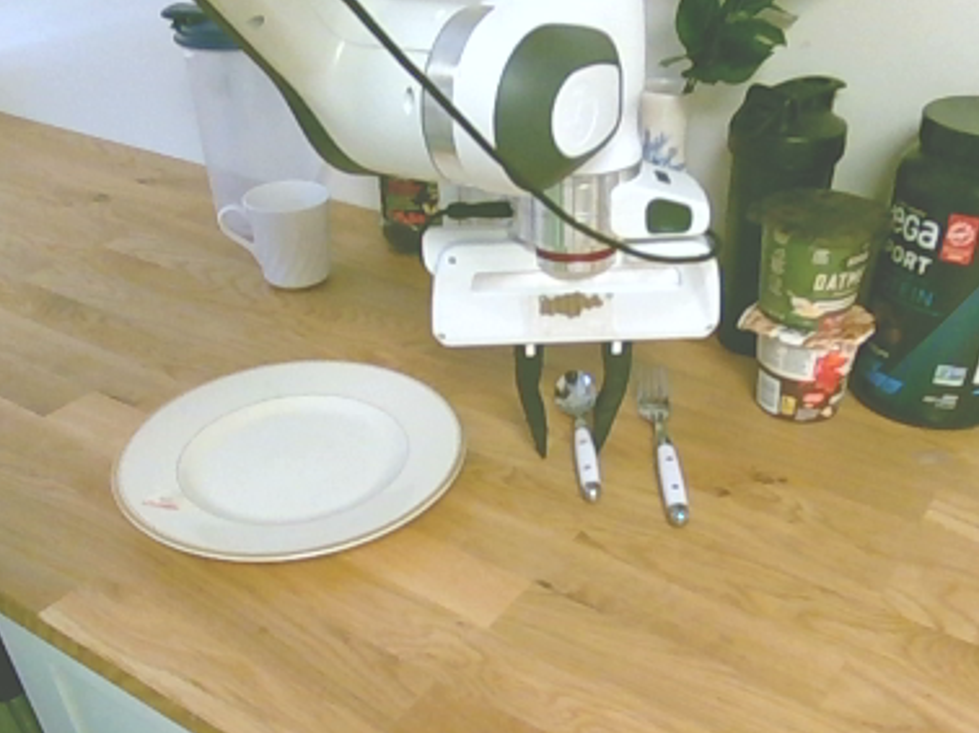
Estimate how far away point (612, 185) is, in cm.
62.1
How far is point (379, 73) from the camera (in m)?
0.540
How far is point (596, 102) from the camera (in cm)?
54.5
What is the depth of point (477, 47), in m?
0.511
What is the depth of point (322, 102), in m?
0.558
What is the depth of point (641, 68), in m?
0.598
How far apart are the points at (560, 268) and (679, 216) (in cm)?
8.2
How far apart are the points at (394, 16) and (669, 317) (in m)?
0.261
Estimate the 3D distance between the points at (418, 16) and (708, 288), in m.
0.253
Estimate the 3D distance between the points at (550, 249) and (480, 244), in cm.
4.6
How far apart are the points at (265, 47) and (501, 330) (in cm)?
24.3
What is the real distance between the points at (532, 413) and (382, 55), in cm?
27.9
